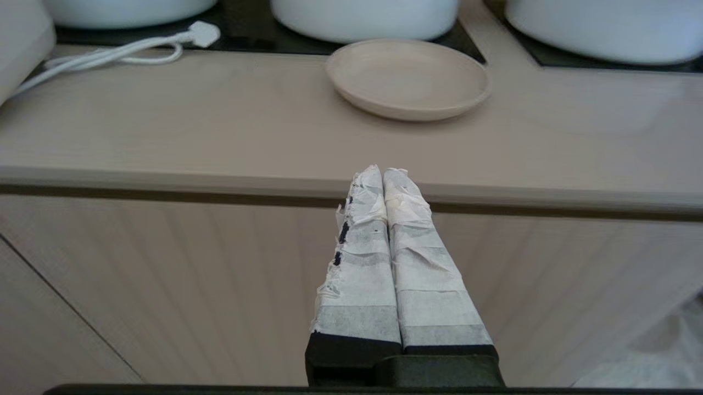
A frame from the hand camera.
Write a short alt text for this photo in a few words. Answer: Robot gripper facing a kitchen counter
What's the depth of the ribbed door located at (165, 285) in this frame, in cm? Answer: About 44.3 cm.
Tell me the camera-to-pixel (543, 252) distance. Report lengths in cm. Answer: About 38.9 cm.
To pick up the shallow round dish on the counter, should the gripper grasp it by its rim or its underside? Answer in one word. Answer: Rim
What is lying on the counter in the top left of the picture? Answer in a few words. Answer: A white power cord with a plug
